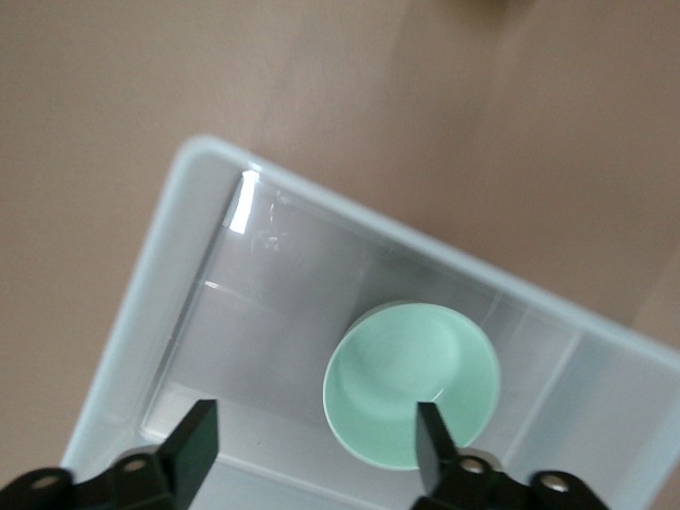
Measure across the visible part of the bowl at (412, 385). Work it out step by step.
True span ≈ 12.2 cm
Edge pixels: (327, 419), (492, 346)
Apparent span = √((492 − 327)² + (419 − 346)²) = 180 px
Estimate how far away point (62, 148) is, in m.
0.27
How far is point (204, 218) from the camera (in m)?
0.25
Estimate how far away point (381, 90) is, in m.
0.28
